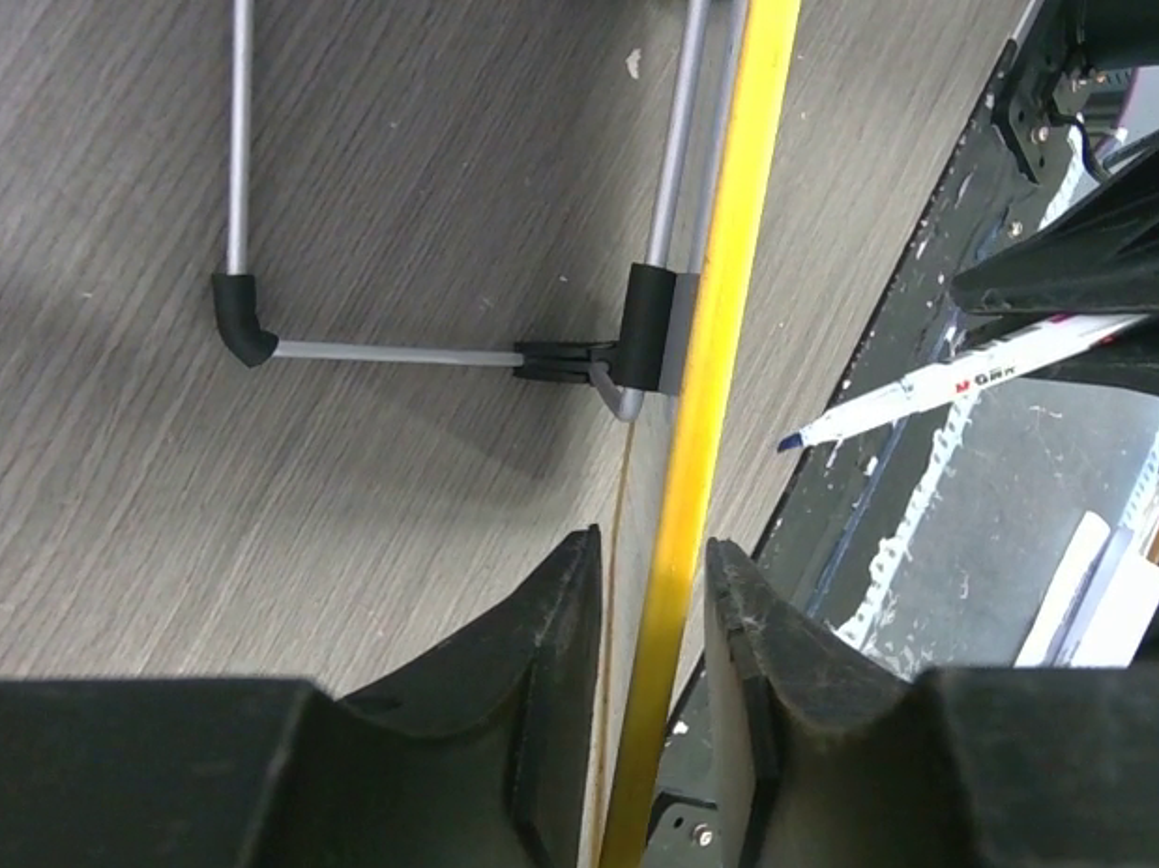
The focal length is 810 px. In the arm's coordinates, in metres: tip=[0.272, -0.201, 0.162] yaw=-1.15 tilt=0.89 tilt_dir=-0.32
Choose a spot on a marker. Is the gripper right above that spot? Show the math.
Marker: pixel (1068, 335)
Spot straight below the gripper: (358, 418)
Offset right in the image ≈ 0.110 m
Offset up in the image ≈ 0.033 m
Image right, in the arm's axes = (cos(yaw), sin(yaw)) = (cos(-1.15), sin(-1.15)) = (0.408, -0.913)
Image up, in the arm's axes = (-sin(yaw), cos(yaw)) = (0.913, 0.408)
Move = offset right × image right + offset up × image up = 0.110 × (0.408, -0.913) + 0.033 × (0.913, 0.408) = (0.075, -0.087) m
Target = tip + move = (0.272, -0.201) + (0.075, -0.087) = (0.347, -0.288) m
Length of the move = √(0.075² + (-0.087)²) = 0.115 m
Lined up (within 0.02 m)? 0.115 ≥ 0.02, so no
